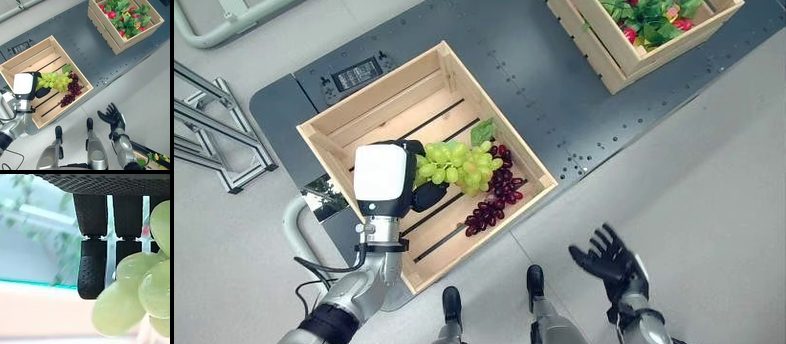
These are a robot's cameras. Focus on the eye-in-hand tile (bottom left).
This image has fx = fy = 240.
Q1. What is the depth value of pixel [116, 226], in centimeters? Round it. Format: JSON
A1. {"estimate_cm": 14}

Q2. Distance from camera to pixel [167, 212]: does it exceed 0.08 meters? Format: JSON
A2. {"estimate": true}

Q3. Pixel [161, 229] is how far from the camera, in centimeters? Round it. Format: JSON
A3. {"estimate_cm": 10}

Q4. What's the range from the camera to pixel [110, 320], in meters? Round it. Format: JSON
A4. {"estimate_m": 0.10}

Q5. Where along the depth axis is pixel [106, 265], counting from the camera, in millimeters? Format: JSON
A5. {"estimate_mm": 138}

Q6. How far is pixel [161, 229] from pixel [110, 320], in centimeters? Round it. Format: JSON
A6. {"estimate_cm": 5}

